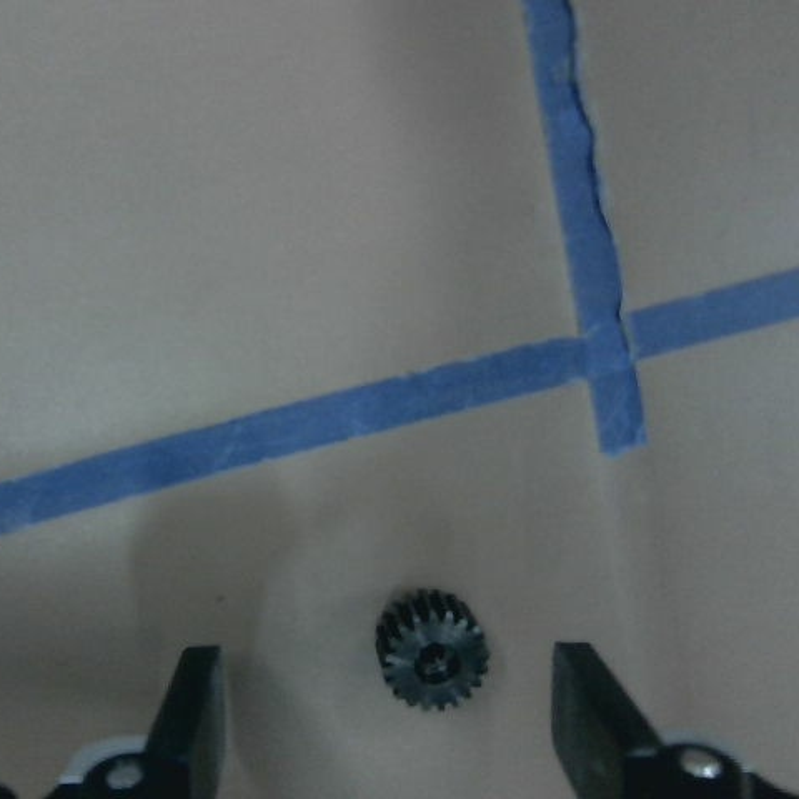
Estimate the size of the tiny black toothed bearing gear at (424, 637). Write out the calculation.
True span ≈ 2.4 cm
Endpoints: (405, 598), (457, 702)
Span in pixels = √((457 − 405)² + (702 − 598)²) = 116 px
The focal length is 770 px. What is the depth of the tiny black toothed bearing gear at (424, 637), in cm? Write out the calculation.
Distance = focal length × true span / span in pixels = 770 × 2.4 / 116 = 15.9 cm
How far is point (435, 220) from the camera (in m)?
0.15
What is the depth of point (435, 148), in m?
0.14
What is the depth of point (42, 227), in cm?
14.2
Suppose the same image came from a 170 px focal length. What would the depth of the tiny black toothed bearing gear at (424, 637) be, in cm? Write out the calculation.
Distance = focal length × true span / span in pixels = 170 × 2.4 / 116 = 3.5 cm
